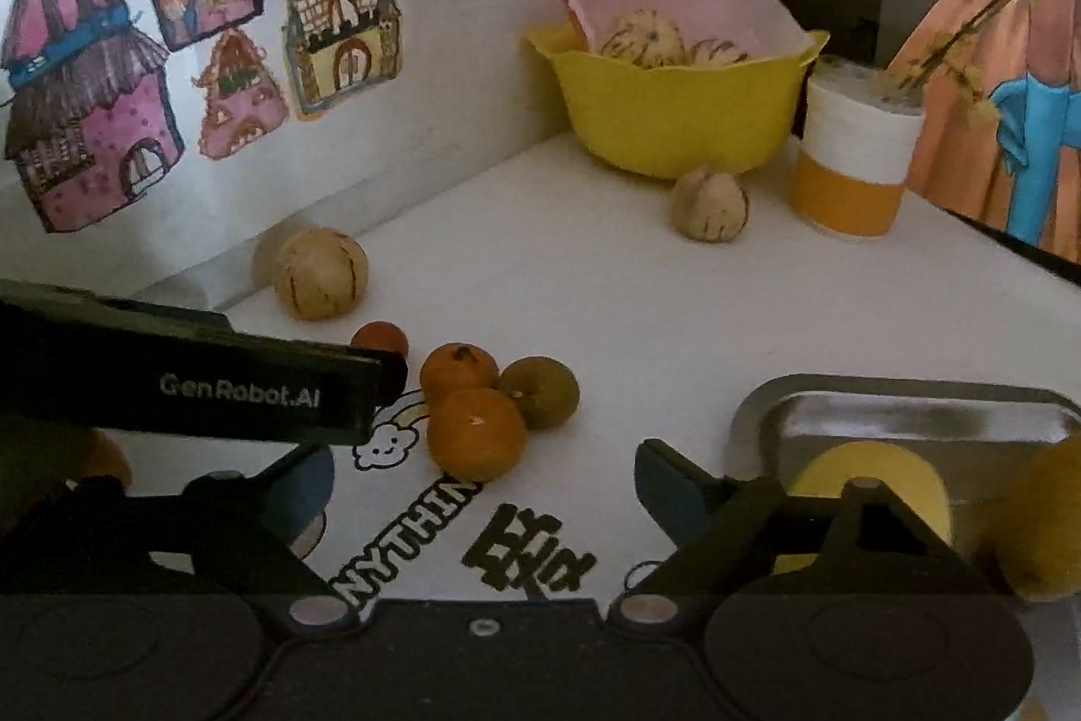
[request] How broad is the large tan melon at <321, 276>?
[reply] The real width of the large tan melon at <321, 276> is roughly 4.7 centimetres.
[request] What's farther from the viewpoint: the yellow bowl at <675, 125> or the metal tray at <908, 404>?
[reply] Ranking the yellow bowl at <675, 125> and the metal tray at <908, 404> by depth, the farther comes out as the yellow bowl.
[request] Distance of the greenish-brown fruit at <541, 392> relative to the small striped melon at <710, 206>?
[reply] Straight-line distance, the small striped melon at <710, 206> to the greenish-brown fruit at <541, 392>: 16.9 centimetres.
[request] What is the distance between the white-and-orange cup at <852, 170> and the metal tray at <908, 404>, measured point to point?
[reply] A string stretched from the white-and-orange cup at <852, 170> to the metal tray at <908, 404> would measure 16.8 centimetres.
